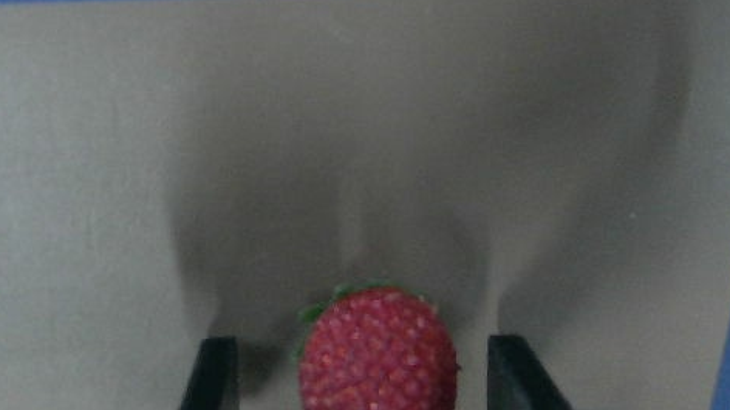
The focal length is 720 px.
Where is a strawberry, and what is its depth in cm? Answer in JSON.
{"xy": [378, 367], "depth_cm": 13.5}
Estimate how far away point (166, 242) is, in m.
0.14
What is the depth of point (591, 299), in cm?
16.1
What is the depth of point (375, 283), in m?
0.15
